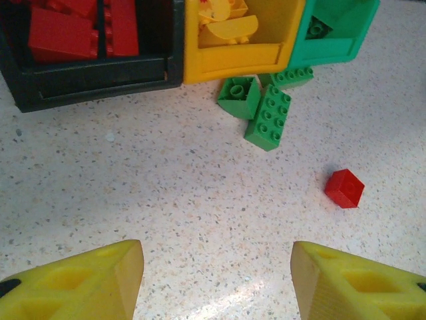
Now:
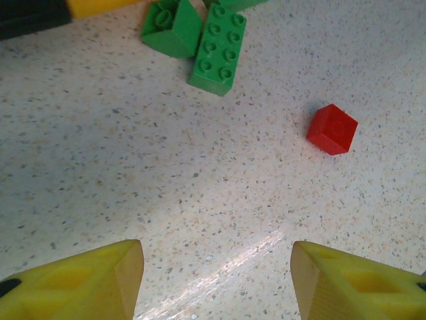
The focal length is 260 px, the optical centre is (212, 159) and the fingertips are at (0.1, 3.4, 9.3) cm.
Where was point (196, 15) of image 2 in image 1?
[258, 91]
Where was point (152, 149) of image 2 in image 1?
[214, 184]
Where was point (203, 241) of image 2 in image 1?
[244, 263]
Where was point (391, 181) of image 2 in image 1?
[385, 236]
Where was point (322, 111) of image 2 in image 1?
[338, 173]
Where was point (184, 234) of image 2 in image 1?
[230, 255]
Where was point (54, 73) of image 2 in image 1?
[154, 117]
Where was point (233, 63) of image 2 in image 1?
[281, 129]
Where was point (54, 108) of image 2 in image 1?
[150, 142]
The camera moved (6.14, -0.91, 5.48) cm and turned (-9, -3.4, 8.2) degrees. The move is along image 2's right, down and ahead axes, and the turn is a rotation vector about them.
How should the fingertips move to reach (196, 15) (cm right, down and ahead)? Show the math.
Match in image 1: (258, 91)
Lens distortion: small
Without the rotation = (258, 91) rotated by (9, 3.4, -8.2) degrees = (263, 37)
Disparity in x = 263 - 196 = 67 px
Pixels from centre = 263 - 212 = 51 px
Depth = (focal length · move right - pixels from centre · move ahead) / disparity = (260 · 6.14 - 51 · 5.48) / 67 = (1596.4 - 279.48) / 67 = 1316.92 / 67 = 19.7 cm
Right of the camera ≈ -1.2 cm
Down from the camera ≈ -11.1 cm
From the fingertips = (right, down, depth) - fingertips = (-1.2, -11.1, 19.7) - (0.1, 3.4, 9.3) = (-1.3, -14.5, 10.4) cm
Between the fingers? no
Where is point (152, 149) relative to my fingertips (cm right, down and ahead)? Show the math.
Match in image 1: (214, 184)
Lens distortion: small
Without the rotation = (214, 184) rotated by (9, 3.4, -8.2) degrees = (230, 142)
Disparity in x = 230 - 152 = 78 px
Pixels from centre = 230 - 212 = 18 px
Depth = (focal length · move right - pixels from centre · move ahead) / disparity = (260 · 6.14 - 18 · 5.48) / 78 = (1596.4 - 98.64) / 78 = 1497.76 / 78 = 19.2 cm
Right of the camera = (x - centre x) · depth / focal length = (152 - 212) · 19.2 / 260 = -4.4 cm
Down from the camera = (y - centre y) · depth / focal length = (149 - 159) · 19.2 / 260 = -0.7 cm
From the fingertips = (right, down, depth) - fingertips = (-4.4, -0.7, 19.2) - (0.1, 3.4, 9.3) = (-4.5, -4.1, 9.9) cm
Between the fingers? no
